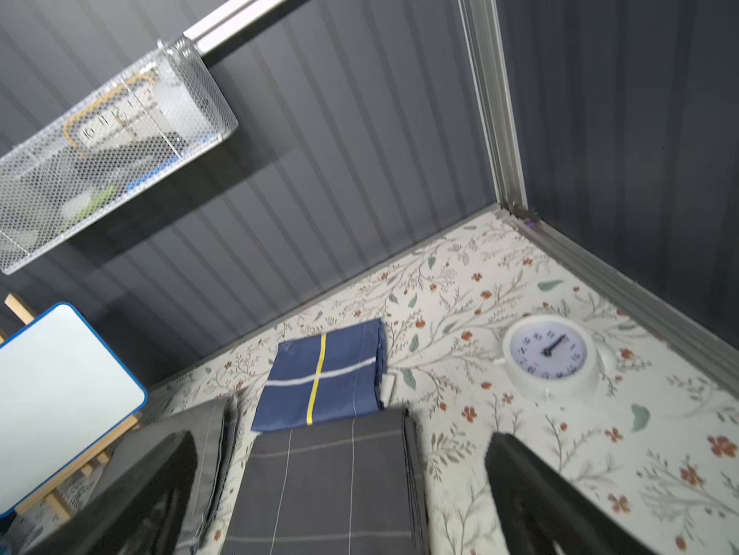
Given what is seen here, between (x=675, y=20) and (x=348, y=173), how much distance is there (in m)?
0.411

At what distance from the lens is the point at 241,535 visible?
355 mm

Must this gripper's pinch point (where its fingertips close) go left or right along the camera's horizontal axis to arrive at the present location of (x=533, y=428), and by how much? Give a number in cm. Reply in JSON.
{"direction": "right", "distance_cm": 17.6}

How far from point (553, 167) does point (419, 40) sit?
27.5cm

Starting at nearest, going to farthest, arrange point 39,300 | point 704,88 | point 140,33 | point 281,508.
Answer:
1. point 704,88
2. point 281,508
3. point 140,33
4. point 39,300

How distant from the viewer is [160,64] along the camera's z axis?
0.335m

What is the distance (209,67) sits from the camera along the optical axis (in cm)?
43.6

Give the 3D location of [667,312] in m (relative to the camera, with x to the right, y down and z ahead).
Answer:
(0.350, 0.038, 0.400)

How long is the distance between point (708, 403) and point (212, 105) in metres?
0.587

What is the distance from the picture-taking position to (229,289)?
2.072 ft

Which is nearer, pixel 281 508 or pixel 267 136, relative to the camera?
pixel 281 508

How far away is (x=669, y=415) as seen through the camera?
12.17 inches

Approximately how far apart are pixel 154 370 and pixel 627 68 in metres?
0.941

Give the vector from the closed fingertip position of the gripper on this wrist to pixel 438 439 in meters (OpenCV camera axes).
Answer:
(0.085, 0.125, 0.275)

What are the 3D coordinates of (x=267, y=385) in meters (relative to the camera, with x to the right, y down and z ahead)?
(-0.173, 0.168, 0.511)

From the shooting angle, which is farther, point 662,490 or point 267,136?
point 267,136

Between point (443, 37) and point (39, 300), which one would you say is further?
point (39, 300)

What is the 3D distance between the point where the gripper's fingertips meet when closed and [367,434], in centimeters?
31.1

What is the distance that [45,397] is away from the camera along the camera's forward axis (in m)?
0.459

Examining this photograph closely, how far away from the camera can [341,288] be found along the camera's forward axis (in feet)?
2.116

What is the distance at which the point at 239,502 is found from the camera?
0.381m

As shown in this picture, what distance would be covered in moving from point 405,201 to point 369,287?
174 millimetres

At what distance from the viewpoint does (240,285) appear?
2.080ft

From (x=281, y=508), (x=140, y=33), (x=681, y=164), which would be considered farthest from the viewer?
(x=140, y=33)

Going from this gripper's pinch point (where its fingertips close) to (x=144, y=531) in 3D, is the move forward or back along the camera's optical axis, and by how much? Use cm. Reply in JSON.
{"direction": "back", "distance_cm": 2.2}

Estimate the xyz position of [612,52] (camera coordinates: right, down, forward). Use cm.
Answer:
(24.2, -21.1, 33.0)

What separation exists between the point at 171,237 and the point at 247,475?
405 mm
